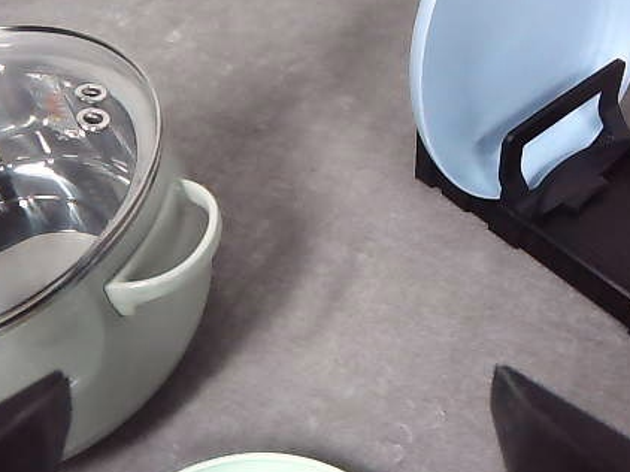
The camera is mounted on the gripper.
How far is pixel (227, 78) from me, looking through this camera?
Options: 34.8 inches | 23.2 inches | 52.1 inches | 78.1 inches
23.2 inches
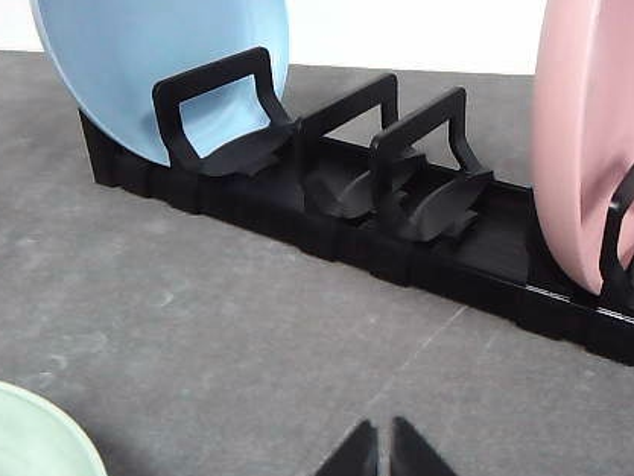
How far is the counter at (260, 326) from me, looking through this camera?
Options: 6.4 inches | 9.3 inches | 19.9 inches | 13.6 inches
13.6 inches
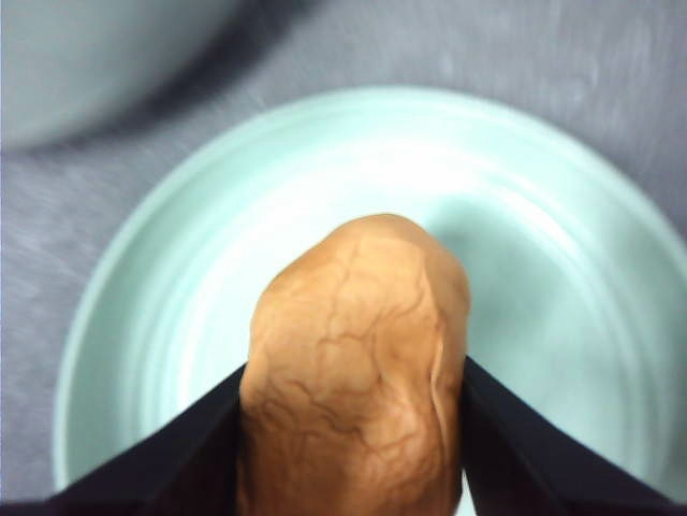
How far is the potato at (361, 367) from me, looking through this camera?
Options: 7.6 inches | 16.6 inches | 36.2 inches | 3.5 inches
3.5 inches
